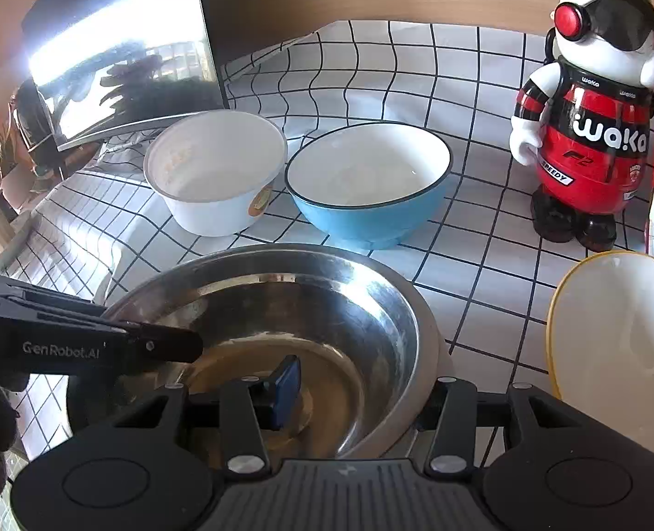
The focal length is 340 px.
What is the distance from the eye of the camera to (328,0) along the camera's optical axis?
1.037ft

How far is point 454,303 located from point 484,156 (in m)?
0.168

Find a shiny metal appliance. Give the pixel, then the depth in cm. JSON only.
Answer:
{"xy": [121, 64], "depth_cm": 40.0}

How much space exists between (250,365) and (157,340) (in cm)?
4.9

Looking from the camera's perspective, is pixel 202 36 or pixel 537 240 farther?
pixel 202 36

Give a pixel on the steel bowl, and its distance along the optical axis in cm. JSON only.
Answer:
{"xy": [296, 313], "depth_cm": 17.3}

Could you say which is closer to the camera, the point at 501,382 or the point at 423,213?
the point at 501,382

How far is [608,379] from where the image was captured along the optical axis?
17.1cm

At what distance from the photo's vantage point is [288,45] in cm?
36.4

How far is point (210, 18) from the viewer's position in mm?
292

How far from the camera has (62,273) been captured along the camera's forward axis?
0.410m

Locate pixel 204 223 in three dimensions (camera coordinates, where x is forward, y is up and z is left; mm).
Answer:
(321, 41, 120)

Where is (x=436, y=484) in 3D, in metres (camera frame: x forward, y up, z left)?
(0.049, -0.038, -0.019)

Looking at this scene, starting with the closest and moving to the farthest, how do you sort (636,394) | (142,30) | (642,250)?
1. (636,394)
2. (642,250)
3. (142,30)

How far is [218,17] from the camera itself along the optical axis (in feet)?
1.266

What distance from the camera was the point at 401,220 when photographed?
9.73 inches

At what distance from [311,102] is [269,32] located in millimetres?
127

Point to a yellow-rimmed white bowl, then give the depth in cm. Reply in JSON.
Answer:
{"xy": [628, 354], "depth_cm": 16.9}

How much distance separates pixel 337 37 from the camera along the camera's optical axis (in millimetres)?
342

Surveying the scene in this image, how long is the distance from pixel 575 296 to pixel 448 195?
0.193m
